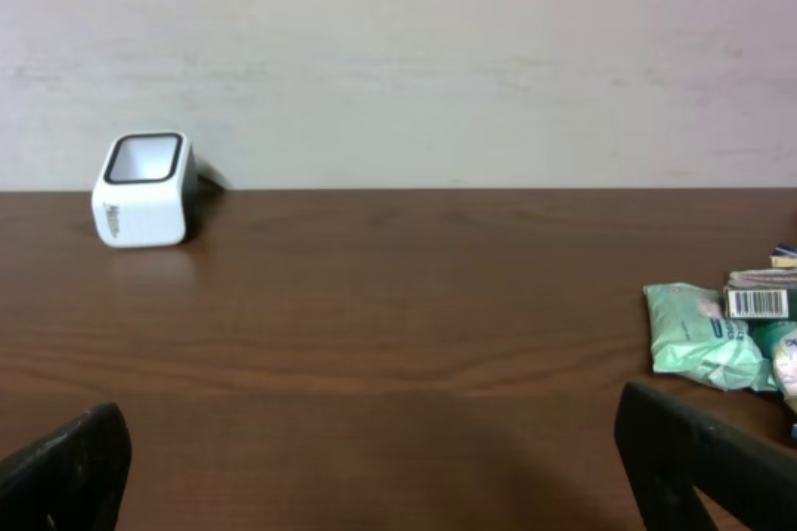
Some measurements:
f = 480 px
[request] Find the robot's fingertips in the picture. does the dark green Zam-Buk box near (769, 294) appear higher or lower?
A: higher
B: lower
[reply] A
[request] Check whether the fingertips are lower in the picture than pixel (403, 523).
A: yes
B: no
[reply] B
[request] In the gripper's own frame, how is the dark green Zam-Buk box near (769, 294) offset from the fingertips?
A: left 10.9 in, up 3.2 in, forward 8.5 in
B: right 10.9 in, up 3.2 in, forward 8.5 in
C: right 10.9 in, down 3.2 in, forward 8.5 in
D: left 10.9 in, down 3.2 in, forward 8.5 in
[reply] C
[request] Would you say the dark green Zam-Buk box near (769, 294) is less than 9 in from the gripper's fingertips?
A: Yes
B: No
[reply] B
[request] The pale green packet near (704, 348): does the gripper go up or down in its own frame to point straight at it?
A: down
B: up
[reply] A
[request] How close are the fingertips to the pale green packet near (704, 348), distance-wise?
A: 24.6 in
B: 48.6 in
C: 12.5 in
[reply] C
